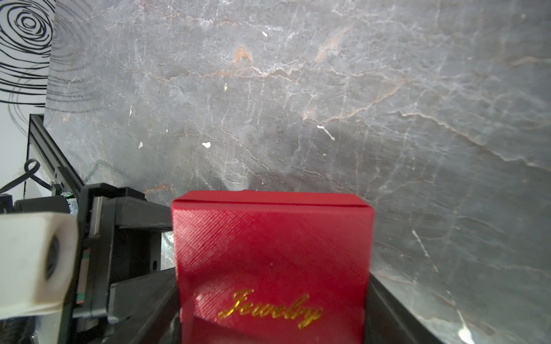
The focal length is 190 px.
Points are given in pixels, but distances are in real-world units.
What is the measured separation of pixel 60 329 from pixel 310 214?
16.3 cm

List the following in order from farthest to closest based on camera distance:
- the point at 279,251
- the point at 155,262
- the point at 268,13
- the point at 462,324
the point at 155,262 > the point at 268,13 > the point at 462,324 > the point at 279,251

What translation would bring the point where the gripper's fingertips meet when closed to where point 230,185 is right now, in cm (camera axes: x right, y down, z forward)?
(-3.8, -3.8, 8.4)

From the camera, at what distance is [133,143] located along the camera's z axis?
0.254m

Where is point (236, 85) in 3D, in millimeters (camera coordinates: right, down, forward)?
(-30, -71, 171)

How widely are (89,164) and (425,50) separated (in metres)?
0.446

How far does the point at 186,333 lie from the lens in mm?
80

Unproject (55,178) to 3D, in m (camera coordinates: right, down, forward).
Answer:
(-0.414, 0.012, 0.370)

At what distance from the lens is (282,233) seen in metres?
0.072

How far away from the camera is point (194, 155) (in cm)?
20.0

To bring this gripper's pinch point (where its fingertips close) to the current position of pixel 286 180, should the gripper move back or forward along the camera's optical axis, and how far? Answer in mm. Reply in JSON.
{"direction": "forward", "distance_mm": 56}

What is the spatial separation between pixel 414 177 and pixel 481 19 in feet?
0.262

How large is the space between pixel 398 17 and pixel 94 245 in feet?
0.774

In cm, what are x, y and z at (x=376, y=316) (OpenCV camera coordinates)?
(3.8, 4.8, 6.9)

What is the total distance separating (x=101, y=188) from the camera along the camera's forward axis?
0.145 meters

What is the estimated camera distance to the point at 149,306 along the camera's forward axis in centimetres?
6.7

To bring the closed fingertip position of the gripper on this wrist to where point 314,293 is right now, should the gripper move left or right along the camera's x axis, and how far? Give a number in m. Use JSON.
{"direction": "right", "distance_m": 0.017}

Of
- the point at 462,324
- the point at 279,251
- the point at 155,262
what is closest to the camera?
the point at 279,251

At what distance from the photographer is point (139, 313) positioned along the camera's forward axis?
6.4cm

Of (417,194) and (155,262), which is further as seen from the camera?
(155,262)

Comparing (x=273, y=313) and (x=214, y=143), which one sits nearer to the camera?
(x=273, y=313)

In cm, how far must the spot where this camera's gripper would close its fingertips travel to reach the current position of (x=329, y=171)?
7.7

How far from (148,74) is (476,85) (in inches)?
11.61

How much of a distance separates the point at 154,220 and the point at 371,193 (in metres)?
0.153

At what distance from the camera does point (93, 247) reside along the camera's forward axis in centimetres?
13.0

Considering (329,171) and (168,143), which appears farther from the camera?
(168,143)

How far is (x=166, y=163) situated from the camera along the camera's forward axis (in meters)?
0.222
